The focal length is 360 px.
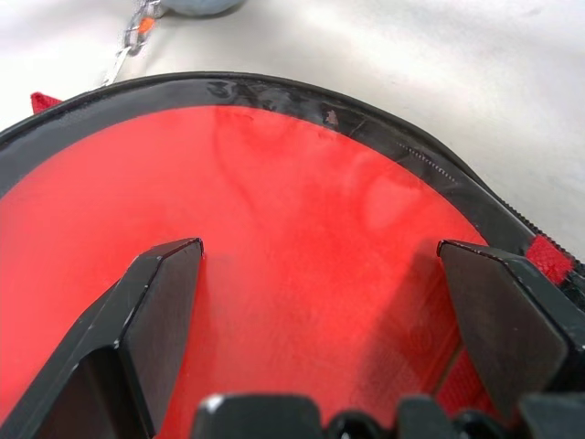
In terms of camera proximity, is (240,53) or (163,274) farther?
(240,53)

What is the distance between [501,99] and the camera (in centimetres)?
16.0

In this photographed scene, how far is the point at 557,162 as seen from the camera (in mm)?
139

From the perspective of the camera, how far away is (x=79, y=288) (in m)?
0.100

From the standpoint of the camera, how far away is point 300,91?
142 millimetres

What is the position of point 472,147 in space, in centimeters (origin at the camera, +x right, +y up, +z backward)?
(7.2, 2.9, -14.6)

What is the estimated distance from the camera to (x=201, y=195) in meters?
0.120

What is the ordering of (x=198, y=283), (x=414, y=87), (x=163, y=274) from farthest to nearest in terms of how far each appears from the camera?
(x=414, y=87) → (x=198, y=283) → (x=163, y=274)

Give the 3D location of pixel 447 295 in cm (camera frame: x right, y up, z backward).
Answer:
(4.3, -2.1, -10.1)

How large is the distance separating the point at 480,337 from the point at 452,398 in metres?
0.017

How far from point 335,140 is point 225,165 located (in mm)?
42

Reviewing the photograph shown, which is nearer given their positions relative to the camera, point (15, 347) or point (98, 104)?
point (15, 347)

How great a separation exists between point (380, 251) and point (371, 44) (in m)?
0.125

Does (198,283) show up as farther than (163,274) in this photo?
Yes

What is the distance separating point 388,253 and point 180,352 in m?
0.064

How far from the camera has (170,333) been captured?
0.078 metres

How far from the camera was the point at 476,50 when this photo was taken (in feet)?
0.590

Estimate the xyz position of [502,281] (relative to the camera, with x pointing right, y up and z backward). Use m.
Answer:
(0.043, -0.013, -0.074)

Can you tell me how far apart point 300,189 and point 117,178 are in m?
0.062

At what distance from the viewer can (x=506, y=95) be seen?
16.2 cm

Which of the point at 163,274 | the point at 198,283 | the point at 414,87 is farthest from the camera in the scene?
the point at 414,87

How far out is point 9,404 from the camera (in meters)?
0.083
